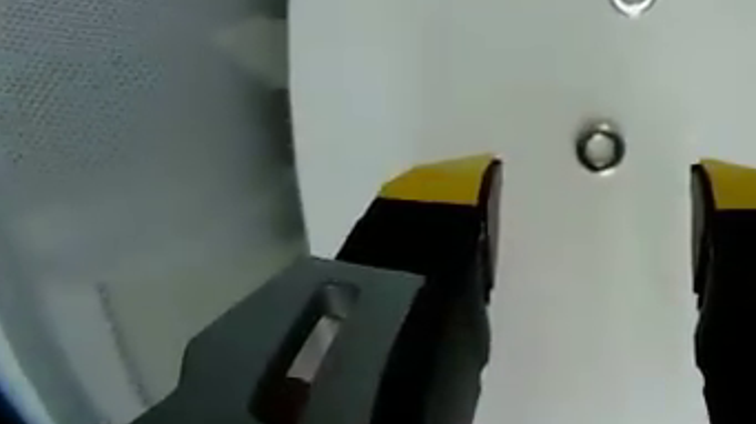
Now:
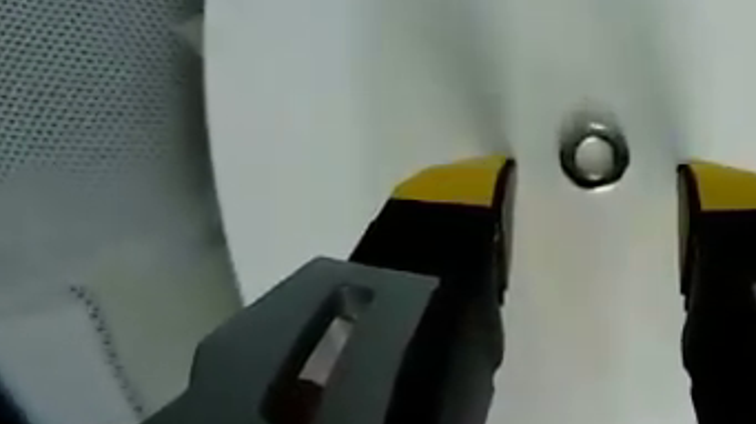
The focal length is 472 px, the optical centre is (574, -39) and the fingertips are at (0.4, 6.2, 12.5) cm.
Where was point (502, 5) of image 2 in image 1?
[532, 37]
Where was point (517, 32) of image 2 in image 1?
[543, 56]
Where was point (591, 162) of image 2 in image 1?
[599, 151]
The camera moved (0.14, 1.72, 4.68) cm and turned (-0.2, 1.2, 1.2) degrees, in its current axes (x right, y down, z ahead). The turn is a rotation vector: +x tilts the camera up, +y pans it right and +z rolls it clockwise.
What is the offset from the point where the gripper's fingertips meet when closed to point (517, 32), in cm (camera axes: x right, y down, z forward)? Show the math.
Match in image 1: (543, 56)
Lens distortion: too large to triangulate
Depth by eye ≈ 13.2 cm
Right of the camera = (x - centre x) × depth / focal length = (517 - 574) × 13.2 / 472 = -1.6 cm
Down from the camera = (y - centre y) × depth / focal length = (32 - (-39)) × 13.2 / 472 = 2.0 cm
From the fingertips = (right, down, depth) - fingertips = (-1.6, 2.0, 13.2) - (0.4, 6.2, 12.5) = (-2.0, -4.2, 0.7) cm
Between the fingers? no
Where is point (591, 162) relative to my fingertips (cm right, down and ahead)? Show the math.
Match in image 1: (599, 151)
Lens distortion: too large to triangulate
Depth by eye ≈ 12.1 cm
Right of the camera ≈ 0.5 cm
Down from the camera ≈ 5.5 cm
From the fingertips = (right, down, depth) - fingertips = (0.5, 5.5, 12.1) - (0.4, 6.2, 12.5) = (0.1, -0.7, -0.4) cm
Between the fingers? yes
